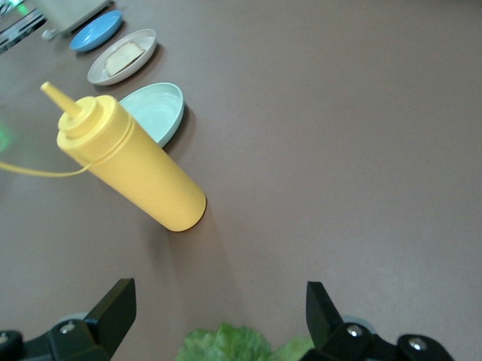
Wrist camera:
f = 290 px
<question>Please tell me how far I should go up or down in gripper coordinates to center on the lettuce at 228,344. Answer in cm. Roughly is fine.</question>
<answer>down: 9</answer>
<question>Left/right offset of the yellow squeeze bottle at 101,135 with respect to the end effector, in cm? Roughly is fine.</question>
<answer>left: 10</answer>
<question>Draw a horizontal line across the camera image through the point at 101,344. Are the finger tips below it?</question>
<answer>no</answer>
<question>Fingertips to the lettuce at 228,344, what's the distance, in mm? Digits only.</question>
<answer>113</answer>
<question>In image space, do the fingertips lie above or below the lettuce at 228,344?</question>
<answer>above</answer>
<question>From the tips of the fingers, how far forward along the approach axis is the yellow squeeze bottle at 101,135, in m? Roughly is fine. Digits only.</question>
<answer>0.08</answer>
